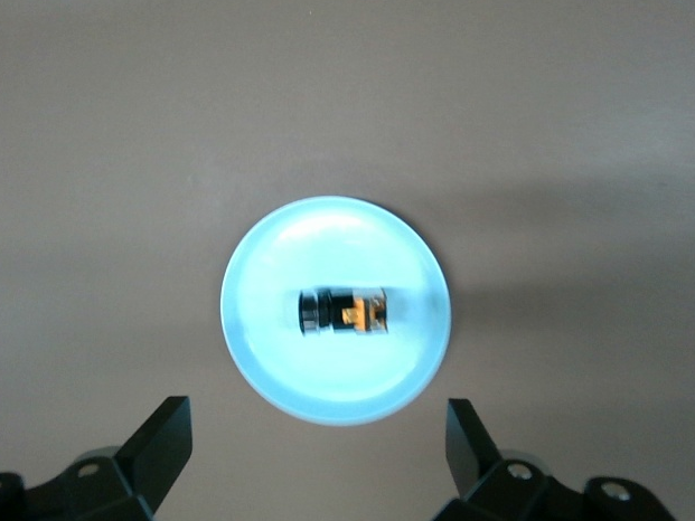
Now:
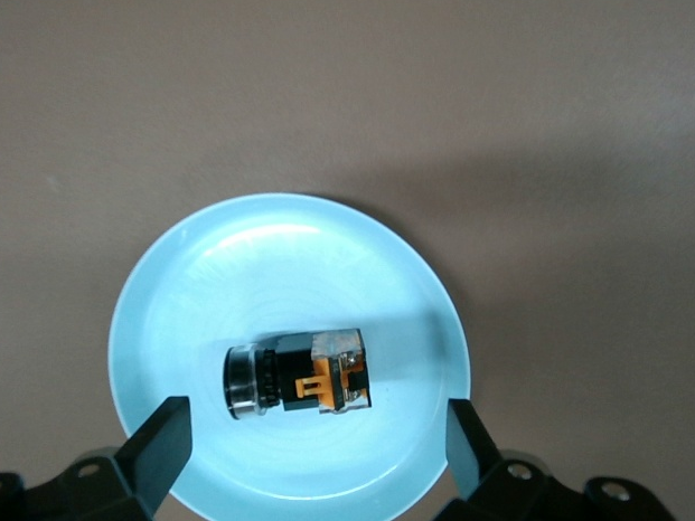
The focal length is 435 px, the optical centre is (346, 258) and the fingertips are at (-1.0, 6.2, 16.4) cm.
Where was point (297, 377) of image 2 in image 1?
[343, 307]
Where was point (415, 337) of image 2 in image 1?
[418, 295]
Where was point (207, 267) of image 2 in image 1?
[287, 241]
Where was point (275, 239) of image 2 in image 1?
[332, 226]
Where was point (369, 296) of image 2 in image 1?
[390, 266]
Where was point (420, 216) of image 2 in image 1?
[429, 219]
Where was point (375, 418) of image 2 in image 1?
[389, 343]
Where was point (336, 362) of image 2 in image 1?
[368, 303]
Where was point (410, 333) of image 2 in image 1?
[414, 292]
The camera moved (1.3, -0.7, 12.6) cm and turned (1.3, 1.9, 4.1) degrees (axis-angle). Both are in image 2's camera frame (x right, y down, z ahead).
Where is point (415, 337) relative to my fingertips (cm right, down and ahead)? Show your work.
Match in image 1: (418, 295)
Lens distortion: small
With the camera's turn undone = (418, 295) rotated by (-1.3, -1.9, -4.1) degrees = (406, 300)
Parallax in y = 300 - 337 = -37 px
Pixels from centre = 300 - 258 = 42 px
Depth = (focal length · move down - pixels from centre · move ahead) / parallax = (435 · (-0.7) - 42 · 12.6) / (-37) = (-304.5 - 529.2) / (-37) = -833.7 / (-37) = 22.5 cm
Right of the camera = (x - centre x) · depth / focal length = (415 - 346) · 22.5 / 435 = 3.6 cm
Down from the camera = (y - centre y) · depth / focal length = (337 - 258) · 22.5 / 435 = 4.1 cm
Offset = (right, down, depth) - fingertips = (3.6, 4.1, 22.5) - (-1.0, 6.2, 16.4) = (4.6, -2.1, 6.1) cm
Between the fingers? no
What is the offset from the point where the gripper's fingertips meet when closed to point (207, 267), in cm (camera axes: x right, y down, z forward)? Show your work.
Match in image 1: (287, 241)
Lens distortion: small
With the camera's turn undone = (287, 241) rotated by (-1.3, -1.9, -4.1) degrees = (272, 256)
Parallax in x = 272 - 207 = 65 px
Pixels from centre = 272 - 346 = -74 px
Depth = (focal length · move right - pixels from centre · move ahead) / parallax = (435 · 1.3 - (-74) · 12.6) / 65 = (565.5 - (-932.4)) / 65 = 1497.9 / 65 = 23.0 cm
Right of the camera = (x - centre x) · depth / focal length = (207 - 346) · 23.0 / 435 = -7.3 cm
Down from the camera = (y - centre y) · depth / focal length = (267 - 258) · 23.0 / 435 = 0.5 cm
Offset = (right, down, depth) - fingertips = (-7.3, 0.5, 23.0) - (-1.0, 6.2, 16.4) = (-6.3, -5.7, 6.6) cm
Between the fingers? no
